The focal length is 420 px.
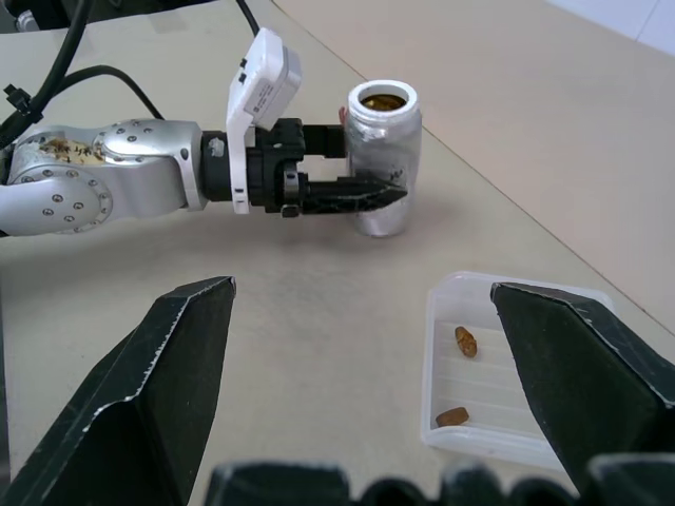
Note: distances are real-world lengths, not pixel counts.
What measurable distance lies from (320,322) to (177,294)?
20.6 centimetres

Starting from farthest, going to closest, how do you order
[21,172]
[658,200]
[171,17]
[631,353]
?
[171,17] → [658,200] → [21,172] → [631,353]

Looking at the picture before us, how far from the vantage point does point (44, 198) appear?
0.24m

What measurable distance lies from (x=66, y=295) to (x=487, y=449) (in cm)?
29.1

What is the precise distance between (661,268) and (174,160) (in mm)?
366

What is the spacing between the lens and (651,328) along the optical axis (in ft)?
0.92

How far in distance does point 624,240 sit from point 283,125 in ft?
0.95

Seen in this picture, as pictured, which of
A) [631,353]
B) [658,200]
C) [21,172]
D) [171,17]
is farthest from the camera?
[171,17]

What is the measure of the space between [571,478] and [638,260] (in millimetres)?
320

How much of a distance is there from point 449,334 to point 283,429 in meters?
0.12

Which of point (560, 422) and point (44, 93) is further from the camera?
point (44, 93)

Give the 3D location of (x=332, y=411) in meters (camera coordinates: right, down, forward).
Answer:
(0.000, 0.092, 0.241)

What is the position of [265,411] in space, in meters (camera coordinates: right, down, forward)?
(-0.040, 0.092, 0.241)

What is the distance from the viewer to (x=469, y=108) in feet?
1.53

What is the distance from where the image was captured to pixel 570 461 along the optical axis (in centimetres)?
7.3

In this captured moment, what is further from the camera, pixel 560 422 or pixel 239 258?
pixel 239 258

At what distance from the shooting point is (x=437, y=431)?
229 mm

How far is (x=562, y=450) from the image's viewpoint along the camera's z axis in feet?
0.25

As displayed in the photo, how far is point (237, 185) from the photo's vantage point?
268mm

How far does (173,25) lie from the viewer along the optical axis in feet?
1.98

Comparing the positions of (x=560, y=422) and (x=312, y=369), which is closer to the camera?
(x=560, y=422)

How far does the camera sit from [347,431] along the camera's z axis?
0.23 meters

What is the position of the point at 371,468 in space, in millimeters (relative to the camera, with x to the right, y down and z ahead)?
(20, 115, 221)
